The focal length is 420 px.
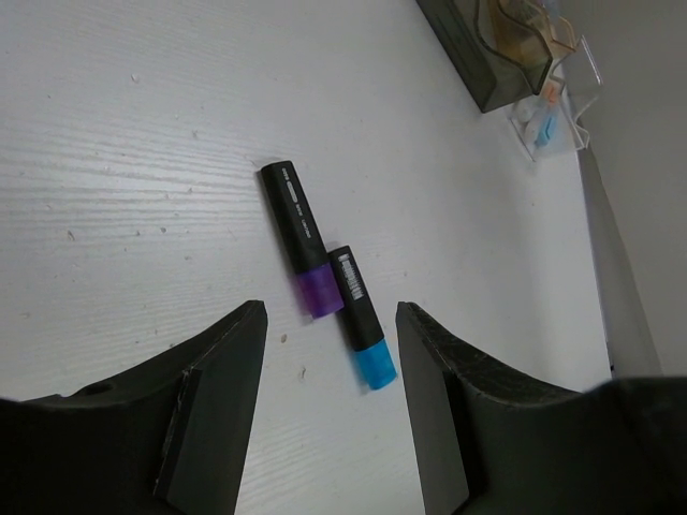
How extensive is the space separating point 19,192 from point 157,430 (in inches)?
7.13

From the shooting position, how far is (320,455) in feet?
0.906

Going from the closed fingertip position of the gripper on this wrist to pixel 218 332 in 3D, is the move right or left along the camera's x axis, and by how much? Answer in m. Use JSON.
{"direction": "left", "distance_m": 0.028}

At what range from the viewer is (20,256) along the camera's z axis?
0.186 m

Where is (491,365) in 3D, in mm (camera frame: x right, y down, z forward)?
(30, 21, 87)

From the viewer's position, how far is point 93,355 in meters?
0.200

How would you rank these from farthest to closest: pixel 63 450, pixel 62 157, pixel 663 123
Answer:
pixel 663 123, pixel 62 157, pixel 63 450

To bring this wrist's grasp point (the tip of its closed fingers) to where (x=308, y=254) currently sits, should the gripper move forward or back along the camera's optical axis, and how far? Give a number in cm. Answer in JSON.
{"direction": "forward", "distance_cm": 12.3}

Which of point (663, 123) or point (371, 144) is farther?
point (663, 123)

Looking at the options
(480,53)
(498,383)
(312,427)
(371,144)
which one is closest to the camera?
(498,383)

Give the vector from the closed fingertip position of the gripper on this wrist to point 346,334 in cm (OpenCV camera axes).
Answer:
(0.6, 3.5, 15.4)

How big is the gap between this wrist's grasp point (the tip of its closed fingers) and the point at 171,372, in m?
0.072

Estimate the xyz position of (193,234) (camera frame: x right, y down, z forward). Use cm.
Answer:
(-8.7, -1.7, 23.9)

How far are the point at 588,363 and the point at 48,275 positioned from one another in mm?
633

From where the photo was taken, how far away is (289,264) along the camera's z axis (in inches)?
11.01

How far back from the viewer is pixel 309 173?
11.82 inches

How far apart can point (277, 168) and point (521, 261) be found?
1.114ft

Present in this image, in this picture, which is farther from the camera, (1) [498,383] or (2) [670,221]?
(2) [670,221]

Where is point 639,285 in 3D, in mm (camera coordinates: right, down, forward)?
(477, 36, 677)

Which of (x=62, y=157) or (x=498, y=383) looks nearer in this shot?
(x=498, y=383)

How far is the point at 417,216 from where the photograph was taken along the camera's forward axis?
1.227ft

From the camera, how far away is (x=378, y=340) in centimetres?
30.1

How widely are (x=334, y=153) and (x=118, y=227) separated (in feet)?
0.536

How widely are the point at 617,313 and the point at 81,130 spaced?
0.779 meters

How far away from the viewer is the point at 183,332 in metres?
0.229

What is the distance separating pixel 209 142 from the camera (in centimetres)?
25.3

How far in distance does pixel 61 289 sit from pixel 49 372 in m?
0.038
